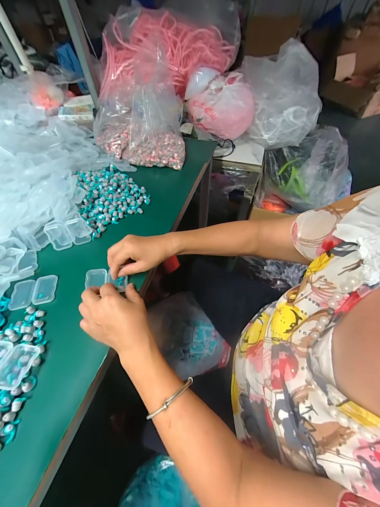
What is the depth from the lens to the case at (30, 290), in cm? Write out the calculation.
Edges: (8, 309), (57, 276)
Actual size parallel to the image plane ≈ 10.9 cm
Apparent size = √((57 − 8)² + (309 − 276)²) = 59 px
Focal length ≈ 190 px
Distance = focal length × actual size / apparent size = 190 × 10.9 / 59 = 35.1 cm
